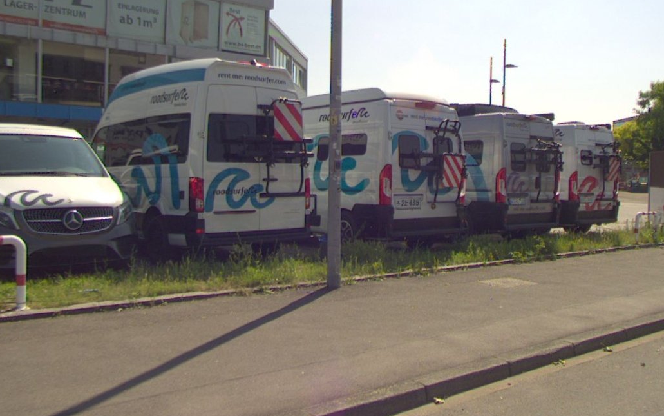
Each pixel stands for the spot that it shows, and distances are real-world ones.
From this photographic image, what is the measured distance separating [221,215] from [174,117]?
1492 millimetres

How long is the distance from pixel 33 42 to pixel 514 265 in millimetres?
28062

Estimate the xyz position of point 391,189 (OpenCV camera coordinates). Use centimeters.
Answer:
(92, -27, 981)

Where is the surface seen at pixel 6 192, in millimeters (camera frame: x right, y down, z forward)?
(-3619, -169, 7088)

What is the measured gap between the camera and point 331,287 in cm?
753

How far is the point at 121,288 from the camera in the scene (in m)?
6.51

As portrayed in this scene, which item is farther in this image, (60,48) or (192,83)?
(60,48)

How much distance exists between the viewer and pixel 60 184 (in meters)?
7.51

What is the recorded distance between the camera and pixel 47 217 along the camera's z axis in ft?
23.3

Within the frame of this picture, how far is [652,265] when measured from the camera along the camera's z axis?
10774 millimetres

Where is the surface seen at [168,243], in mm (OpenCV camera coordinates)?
(-2292, 477, 8961)

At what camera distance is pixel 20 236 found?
22.6 ft

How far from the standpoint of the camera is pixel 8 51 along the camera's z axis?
31.2 meters

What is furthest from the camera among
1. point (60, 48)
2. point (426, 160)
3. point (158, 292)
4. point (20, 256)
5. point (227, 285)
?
point (60, 48)

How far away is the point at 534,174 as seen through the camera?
12.2 meters

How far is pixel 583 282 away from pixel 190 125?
571 centimetres

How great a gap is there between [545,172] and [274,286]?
7.13 meters

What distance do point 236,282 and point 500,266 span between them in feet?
14.2

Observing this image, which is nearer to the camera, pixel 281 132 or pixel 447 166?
pixel 281 132

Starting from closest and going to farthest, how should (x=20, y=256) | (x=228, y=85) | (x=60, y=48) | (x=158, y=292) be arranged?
(x=20, y=256) → (x=158, y=292) → (x=228, y=85) → (x=60, y=48)

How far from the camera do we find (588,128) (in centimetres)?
1386

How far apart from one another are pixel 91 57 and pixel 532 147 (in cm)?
2672

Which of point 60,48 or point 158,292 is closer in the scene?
point 158,292
